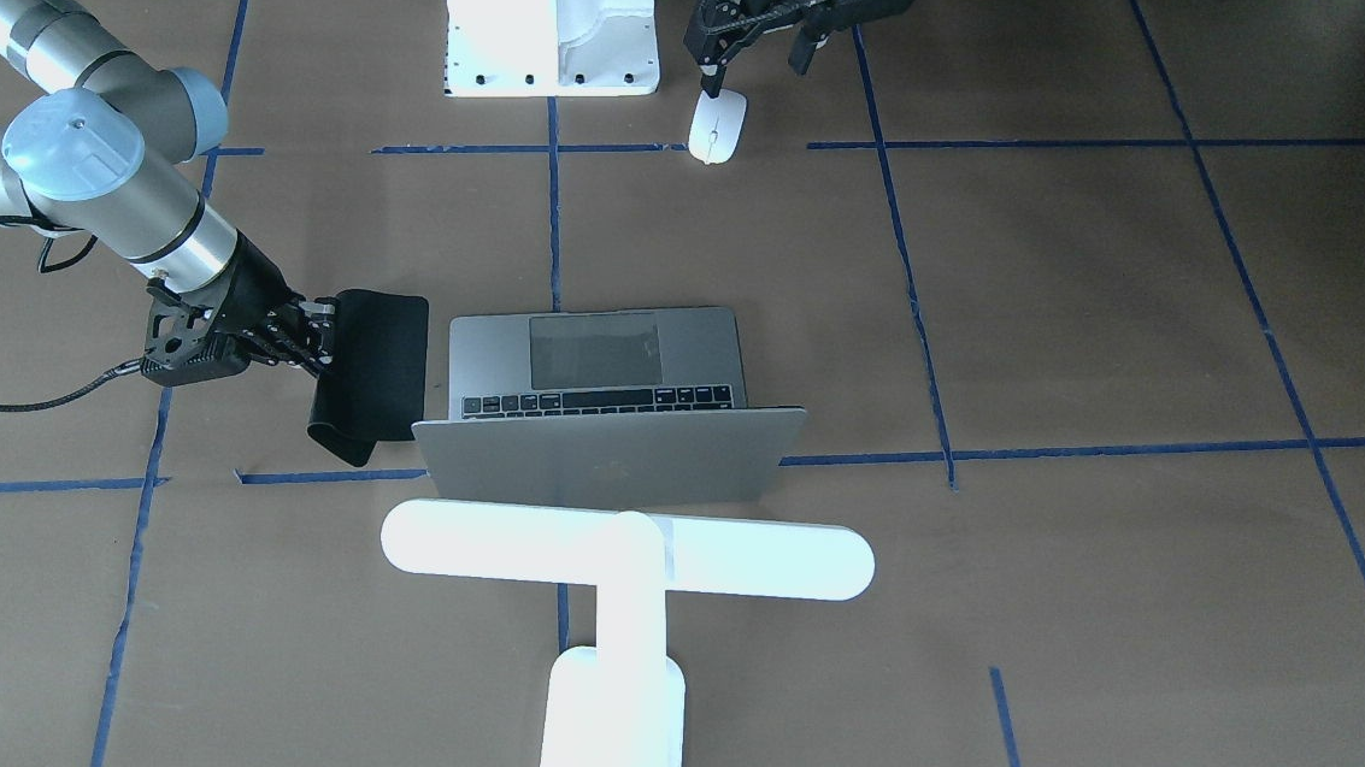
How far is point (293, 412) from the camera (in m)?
0.85
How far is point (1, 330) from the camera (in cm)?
87.5
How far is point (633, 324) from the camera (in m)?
0.89
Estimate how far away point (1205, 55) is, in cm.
111.6
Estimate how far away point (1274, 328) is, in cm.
94.0
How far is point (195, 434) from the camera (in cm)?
83.7
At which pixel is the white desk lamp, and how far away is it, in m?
(615, 714), 0.421 m
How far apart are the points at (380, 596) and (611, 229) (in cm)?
46.7
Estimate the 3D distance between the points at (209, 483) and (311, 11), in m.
0.63
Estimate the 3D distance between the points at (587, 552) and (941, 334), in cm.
60.4
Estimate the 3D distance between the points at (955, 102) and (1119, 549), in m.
0.57
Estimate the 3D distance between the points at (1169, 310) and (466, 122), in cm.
84.4
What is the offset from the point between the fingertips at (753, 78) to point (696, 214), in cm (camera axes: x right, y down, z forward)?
-2.8, 7.8, 22.8
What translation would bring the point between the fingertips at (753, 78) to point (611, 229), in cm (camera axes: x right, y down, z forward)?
-12.7, 9.7, 21.8
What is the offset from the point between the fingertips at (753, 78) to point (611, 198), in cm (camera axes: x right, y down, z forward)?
-12.7, 5.8, 23.3
